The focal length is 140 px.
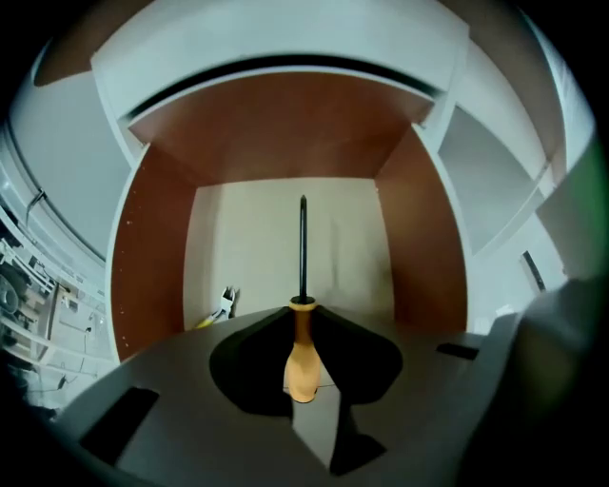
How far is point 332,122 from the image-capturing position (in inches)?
4.29

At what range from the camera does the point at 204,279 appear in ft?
0.516

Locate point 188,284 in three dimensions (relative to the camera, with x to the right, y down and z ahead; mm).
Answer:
(-150, 58, 155)

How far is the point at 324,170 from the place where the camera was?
7.00 inches

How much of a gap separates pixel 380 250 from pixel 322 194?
104 millimetres

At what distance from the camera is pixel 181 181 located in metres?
0.155

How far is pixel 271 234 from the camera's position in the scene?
171mm

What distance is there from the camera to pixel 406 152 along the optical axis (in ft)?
0.369

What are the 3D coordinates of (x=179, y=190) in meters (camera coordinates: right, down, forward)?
(-0.168, -0.068, 0.153)

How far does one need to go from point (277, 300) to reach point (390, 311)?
13.8 cm

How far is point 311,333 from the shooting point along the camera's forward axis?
9.7 centimetres

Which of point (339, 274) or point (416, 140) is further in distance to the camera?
point (339, 274)

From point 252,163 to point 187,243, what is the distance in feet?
0.455

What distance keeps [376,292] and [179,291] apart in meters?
0.248

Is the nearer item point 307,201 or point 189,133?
point 189,133

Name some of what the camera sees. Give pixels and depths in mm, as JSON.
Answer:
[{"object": "screwdriver", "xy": [302, 360], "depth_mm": 99}, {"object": "pale drawer floor", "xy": [247, 239], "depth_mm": 170}]

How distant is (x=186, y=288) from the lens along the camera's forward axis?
0.154 metres

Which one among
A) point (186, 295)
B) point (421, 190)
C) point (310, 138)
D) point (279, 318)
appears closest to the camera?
point (279, 318)
